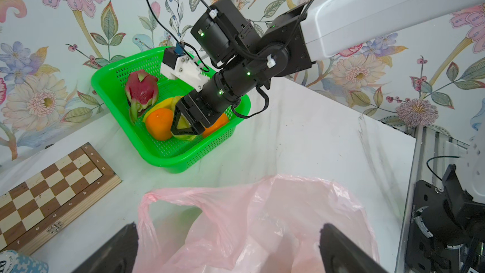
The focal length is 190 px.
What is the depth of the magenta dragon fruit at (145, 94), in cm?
45.7
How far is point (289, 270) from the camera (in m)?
0.32
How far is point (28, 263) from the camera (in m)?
0.27
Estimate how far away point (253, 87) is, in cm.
30.0
